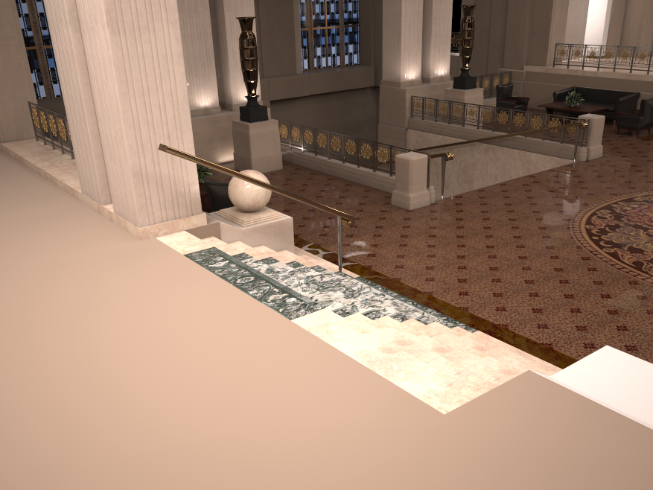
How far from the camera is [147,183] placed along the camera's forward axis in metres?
6.56

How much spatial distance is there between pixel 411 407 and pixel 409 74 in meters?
14.2

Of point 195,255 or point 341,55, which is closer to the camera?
point 195,255

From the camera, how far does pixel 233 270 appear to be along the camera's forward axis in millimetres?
5801

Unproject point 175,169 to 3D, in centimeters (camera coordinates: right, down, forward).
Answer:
(-151, -75, 670)

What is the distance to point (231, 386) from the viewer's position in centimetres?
401

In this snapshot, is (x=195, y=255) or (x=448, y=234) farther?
(x=448, y=234)

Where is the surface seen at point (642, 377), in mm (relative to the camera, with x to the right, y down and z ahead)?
(2085, 869, 4241)

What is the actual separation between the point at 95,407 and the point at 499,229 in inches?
274

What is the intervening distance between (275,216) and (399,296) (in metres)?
1.72

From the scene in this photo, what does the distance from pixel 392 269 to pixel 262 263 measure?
240 cm

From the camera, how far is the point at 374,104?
1007 inches

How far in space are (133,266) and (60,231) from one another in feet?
4.84

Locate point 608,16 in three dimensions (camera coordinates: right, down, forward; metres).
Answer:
(8.85, -7.14, 21.31)

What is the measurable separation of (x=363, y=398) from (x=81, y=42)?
16.5ft

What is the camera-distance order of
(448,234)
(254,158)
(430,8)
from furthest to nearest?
(430,8), (254,158), (448,234)

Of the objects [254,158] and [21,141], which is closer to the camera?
[21,141]

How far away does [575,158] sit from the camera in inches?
521

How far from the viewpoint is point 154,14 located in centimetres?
621

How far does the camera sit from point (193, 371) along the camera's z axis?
165 inches

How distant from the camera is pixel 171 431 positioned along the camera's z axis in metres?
3.60

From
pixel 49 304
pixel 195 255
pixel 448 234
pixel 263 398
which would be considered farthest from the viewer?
pixel 448 234

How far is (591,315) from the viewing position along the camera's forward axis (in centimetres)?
687
